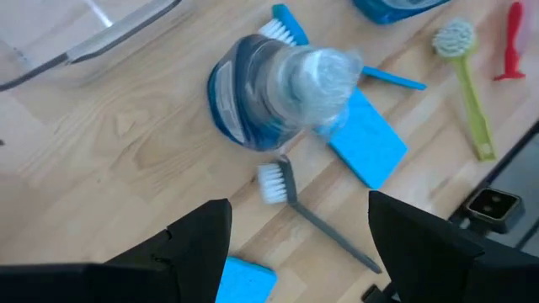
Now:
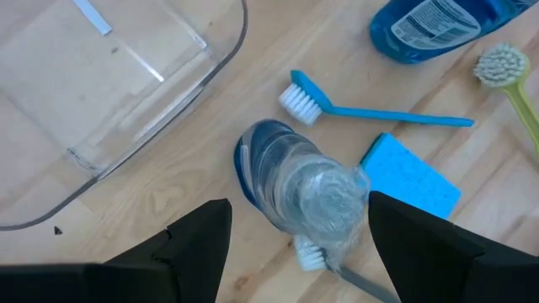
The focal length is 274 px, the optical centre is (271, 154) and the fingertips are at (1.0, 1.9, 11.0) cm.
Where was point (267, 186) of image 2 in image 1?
[258, 79]
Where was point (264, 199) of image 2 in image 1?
[254, 91]
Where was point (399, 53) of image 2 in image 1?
[374, 9]
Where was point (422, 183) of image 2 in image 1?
[378, 136]
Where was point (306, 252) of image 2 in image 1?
[271, 184]
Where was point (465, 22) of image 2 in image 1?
out of view
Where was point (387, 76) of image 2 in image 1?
[360, 31]
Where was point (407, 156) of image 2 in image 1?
[368, 109]
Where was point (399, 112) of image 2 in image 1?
[367, 66]
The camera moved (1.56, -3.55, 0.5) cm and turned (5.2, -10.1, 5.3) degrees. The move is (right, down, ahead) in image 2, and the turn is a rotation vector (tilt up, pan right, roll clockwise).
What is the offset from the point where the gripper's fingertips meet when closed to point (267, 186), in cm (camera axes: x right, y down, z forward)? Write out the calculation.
In image 1: (258, 79)
Lens distortion: small
Corrected for the turn = (258, 79) rotated by (-5.2, 10.1, -5.3) degrees = (301, 104)
Disparity in y = 104 - 186 = -82 px
Pixels from centre = 104 - 154 = -50 px
Depth = (focal length × move down - pixels from centre × move ahead) / disparity = (274 × (-3.55) - (-50) × 0.5) / (-82) = (-972.7 - (-25)) / (-82) = -947.7 / (-82) = 11.6 cm
Right of the camera = (x - centre x) × depth / focal length = (267 - 271) × 11.6 / 274 = -0.2 cm
Down from the camera = (y - centre y) × depth / focal length = (186 - 154) × 11.6 / 274 = 1.4 cm
From the fingertips = (right, down, depth) - fingertips = (-0.2, 1.4, 11.6) - (1.0, 1.9, 11.0) = (-1.2, -0.5, 0.6) cm
Between the fingers? maybe
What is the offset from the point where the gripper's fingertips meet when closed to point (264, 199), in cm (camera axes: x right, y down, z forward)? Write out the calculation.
In image 1: (254, 91)
Lens distortion: small
Corrected for the turn = (254, 91) rotated by (-5.2, 10.1, -5.3) degrees = (298, 116)
Disparity in y = 116 - 199 = -83 px
Pixels from centre = 116 - 154 = -38 px
Depth = (focal length × move down - pixels from centre × move ahead) / disparity = (274 × (-3.55) - (-38) × 0.5) / (-83) = (-972.7 - (-19)) / (-83) = -953.7 / (-83) = 11.5 cm
Right of the camera = (x - centre x) × depth / focal length = (264 - 271) × 11.5 / 274 = -0.3 cm
Down from the camera = (y - centre y) × depth / focal length = (199 - 154) × 11.5 / 274 = 1.9 cm
From the fingertips = (right, down, depth) - fingertips = (-0.3, 1.9, 11.5) - (1.0, 1.9, 11.0) = (-1.3, 0.0, 0.5) cm
Between the fingers? maybe
